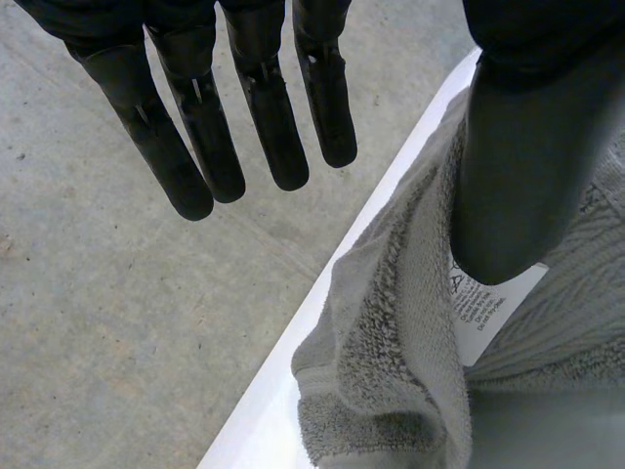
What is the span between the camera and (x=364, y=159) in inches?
31.37

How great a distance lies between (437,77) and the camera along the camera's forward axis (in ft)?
3.08

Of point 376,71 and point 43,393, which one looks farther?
point 376,71

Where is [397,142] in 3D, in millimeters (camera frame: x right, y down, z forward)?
(185, -209, 839)

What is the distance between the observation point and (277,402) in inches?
19.12

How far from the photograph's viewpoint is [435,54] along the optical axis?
958 millimetres

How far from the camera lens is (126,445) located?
1.730ft

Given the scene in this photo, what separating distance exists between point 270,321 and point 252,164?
28.5cm

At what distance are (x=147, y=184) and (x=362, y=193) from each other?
398 mm

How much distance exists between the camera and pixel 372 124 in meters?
0.83

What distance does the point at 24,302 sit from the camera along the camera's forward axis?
0.53 meters

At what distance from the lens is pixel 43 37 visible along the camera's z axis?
634mm

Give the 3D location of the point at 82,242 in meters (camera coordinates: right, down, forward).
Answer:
(-0.347, 0.008, 0.573)

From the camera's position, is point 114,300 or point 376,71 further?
point 376,71

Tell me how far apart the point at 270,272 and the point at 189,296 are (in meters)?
0.14

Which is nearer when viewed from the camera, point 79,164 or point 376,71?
point 79,164

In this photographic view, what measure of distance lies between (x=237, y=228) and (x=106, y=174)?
22.4 cm

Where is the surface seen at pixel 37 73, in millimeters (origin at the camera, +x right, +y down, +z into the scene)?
(-446, -265, 614)

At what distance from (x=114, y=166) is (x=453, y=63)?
0.84 meters

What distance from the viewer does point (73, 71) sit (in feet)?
2.09

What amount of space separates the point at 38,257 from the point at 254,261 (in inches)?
12.43
